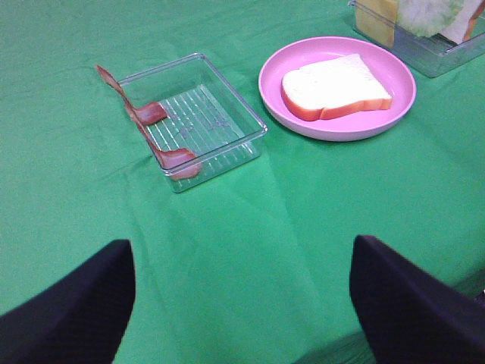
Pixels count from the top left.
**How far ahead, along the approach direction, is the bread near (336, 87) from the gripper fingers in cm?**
~41.4 cm

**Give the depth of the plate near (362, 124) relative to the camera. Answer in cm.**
~49.8 cm

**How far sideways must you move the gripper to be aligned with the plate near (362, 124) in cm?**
right: 16.7 cm

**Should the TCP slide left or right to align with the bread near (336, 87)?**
right

